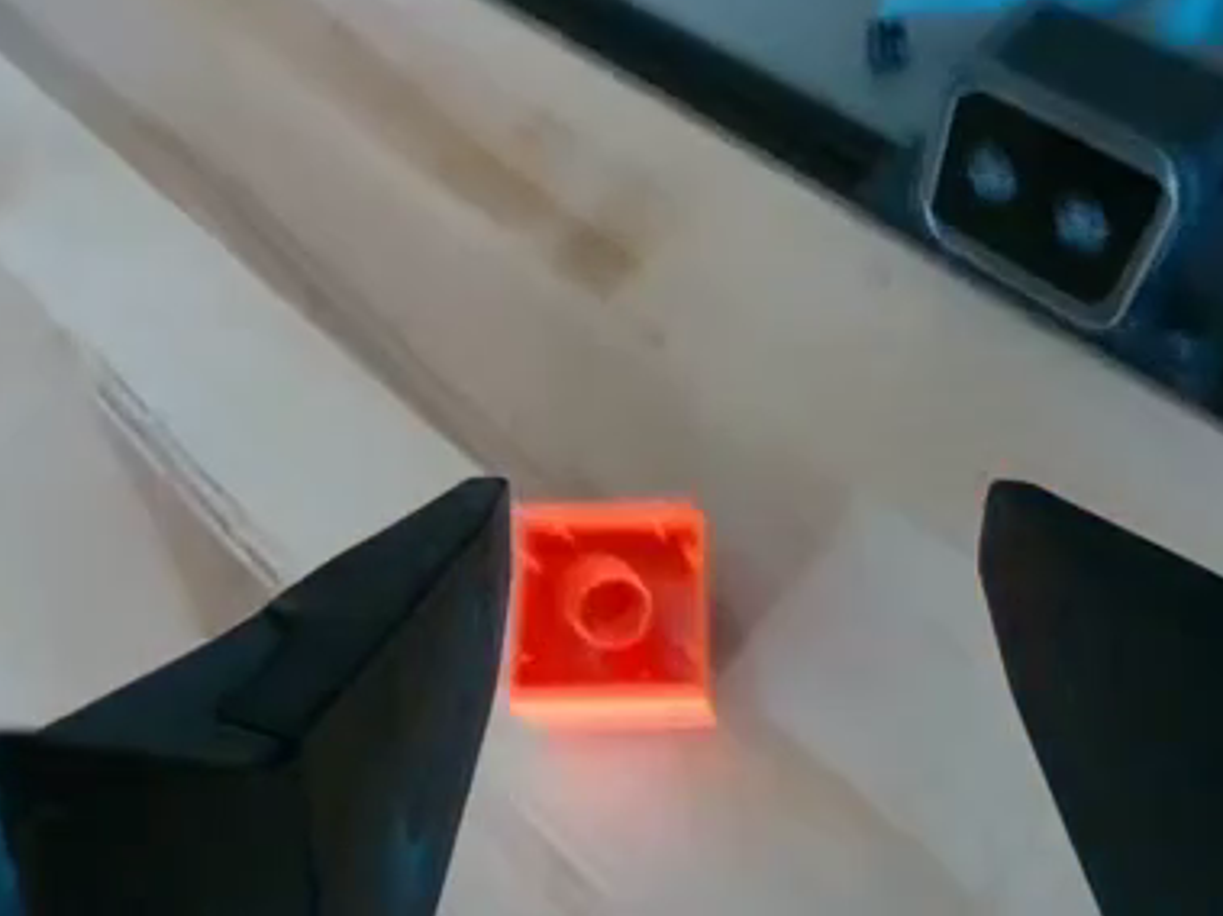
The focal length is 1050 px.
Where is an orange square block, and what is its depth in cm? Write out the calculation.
Pixel: (611, 556)
Endpoints: (611, 504), (611, 727)
Size in the image = 727 - 504 = 223 px
Real size ≈ 3.5 cm
Distance = focal length × real size / size in the image = 1050 × 3.5 / 223 = 16.5 cm
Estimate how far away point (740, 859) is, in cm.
16.4
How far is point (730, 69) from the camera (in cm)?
24.7
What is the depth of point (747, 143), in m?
0.237
